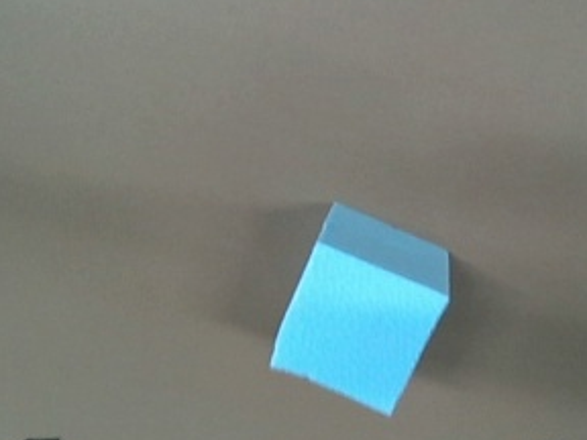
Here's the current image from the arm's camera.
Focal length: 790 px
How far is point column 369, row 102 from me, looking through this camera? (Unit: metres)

0.366 meters

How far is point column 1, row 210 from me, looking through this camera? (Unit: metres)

0.413 meters

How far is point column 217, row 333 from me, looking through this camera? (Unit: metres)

0.413 meters

